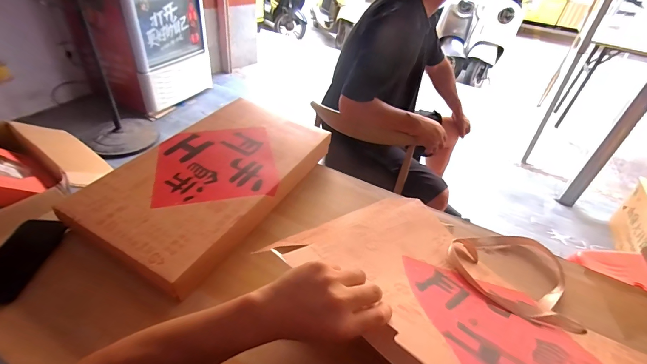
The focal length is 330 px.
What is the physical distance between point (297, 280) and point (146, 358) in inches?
6.87

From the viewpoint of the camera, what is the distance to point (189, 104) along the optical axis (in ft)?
8.29

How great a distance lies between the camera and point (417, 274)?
49.8 centimetres

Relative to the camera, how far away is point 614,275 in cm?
101.1

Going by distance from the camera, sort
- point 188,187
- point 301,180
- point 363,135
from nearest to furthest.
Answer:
point 188,187, point 301,180, point 363,135

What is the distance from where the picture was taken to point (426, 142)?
1051mm

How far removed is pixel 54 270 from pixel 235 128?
418 mm

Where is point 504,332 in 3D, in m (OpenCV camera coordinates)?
(0.237, 0.197, 0.428)

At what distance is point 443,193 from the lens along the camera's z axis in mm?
1160

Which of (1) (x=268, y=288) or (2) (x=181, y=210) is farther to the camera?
(2) (x=181, y=210)

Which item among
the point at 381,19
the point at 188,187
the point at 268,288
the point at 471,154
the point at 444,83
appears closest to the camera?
the point at 268,288

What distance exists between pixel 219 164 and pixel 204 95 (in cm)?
224.3

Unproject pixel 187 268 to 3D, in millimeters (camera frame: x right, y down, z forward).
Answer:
(-201, 129, 484)

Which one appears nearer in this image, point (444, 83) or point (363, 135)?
point (363, 135)

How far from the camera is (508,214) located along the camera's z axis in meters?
1.78

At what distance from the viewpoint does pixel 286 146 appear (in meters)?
0.72

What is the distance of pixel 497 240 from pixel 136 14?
2.22m

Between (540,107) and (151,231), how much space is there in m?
2.48

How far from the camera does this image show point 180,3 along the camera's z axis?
7.335 ft

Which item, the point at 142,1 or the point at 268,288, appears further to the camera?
the point at 142,1

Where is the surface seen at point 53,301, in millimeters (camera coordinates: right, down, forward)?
(-423, 187, 512)

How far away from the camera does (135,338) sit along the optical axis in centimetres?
35.7

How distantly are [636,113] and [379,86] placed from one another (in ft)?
5.02
